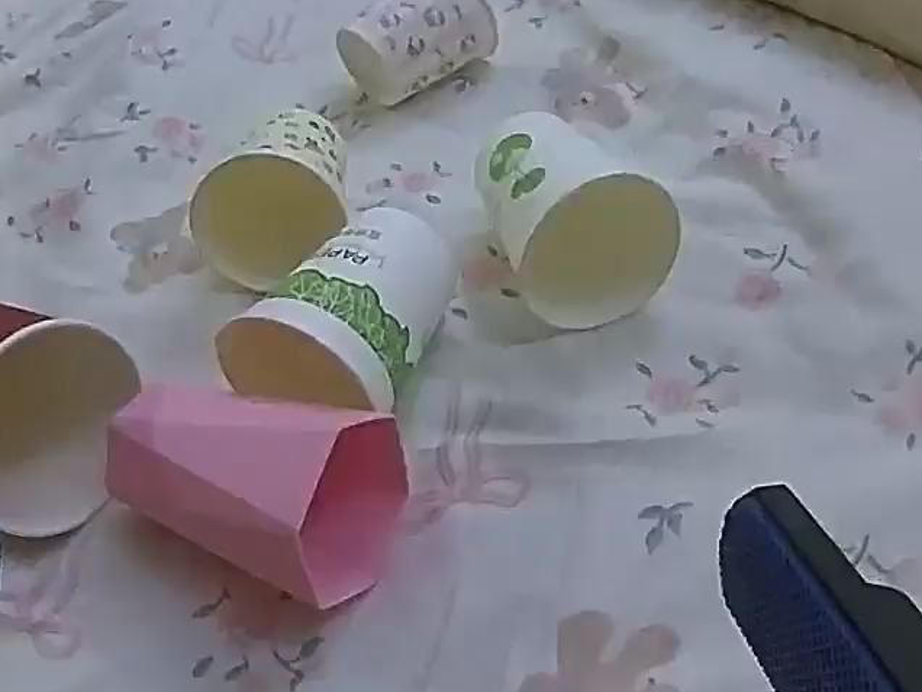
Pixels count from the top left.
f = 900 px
### In a depth map coloured red for near and blue for far, would the green-print paper cup at (x=344, y=318) be redder than the small patterned cup at (x=416, y=31)?
yes

### After img = np.fliplr(img), which side of the pink faceted cup at (x=264, y=485) is the small patterned cup at (x=416, y=31) on, left or right?
left

### A list of the two items meant to run from right to left was accidentally written left to right. Which item heads that mistaken list, the small patterned cup at (x=416, y=31) or the pink faceted cup at (x=264, y=485)?
the pink faceted cup

### In a depth image where larger numbers mean farther from the camera, which would have the larger value, the small patterned cup at (x=416, y=31) or the pink faceted cup at (x=264, y=485)?
the small patterned cup

